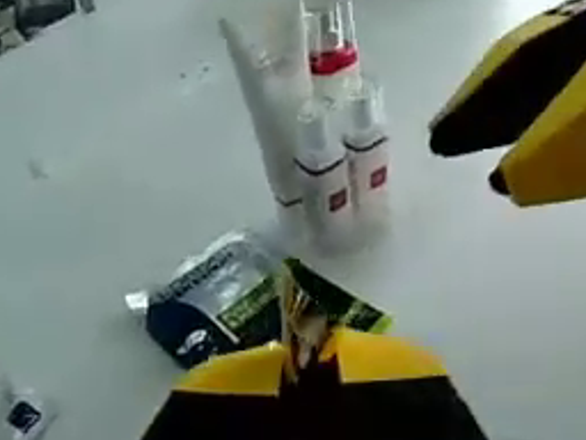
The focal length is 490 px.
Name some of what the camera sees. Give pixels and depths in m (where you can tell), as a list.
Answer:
- small sachet (19, 422): 0.284 m
- round white table (3, 216): 0.464 m
- clear tube (262, 92)
- dark green-printed pouch (216, 294): 0.348 m

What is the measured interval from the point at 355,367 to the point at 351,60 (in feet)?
0.899

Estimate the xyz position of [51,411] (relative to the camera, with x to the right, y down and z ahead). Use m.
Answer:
(-0.166, 0.143, 0.292)

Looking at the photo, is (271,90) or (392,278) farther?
(392,278)

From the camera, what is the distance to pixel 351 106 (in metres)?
0.302

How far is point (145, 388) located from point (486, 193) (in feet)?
0.978

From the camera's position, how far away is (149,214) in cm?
43.3

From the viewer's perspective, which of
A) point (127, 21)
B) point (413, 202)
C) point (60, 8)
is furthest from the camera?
point (60, 8)

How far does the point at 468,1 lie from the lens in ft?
2.263

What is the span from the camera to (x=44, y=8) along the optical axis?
6.088 ft

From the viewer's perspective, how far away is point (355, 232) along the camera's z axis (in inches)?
14.19

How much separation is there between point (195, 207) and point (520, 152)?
36.8 cm

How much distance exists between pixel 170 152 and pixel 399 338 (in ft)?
1.043

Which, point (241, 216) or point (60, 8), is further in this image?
point (60, 8)

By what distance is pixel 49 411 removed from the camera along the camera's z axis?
11.47 inches

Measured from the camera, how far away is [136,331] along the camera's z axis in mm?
337

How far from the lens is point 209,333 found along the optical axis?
0.323m

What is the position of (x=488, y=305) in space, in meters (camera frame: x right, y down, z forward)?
(0.128, 0.062, 0.302)
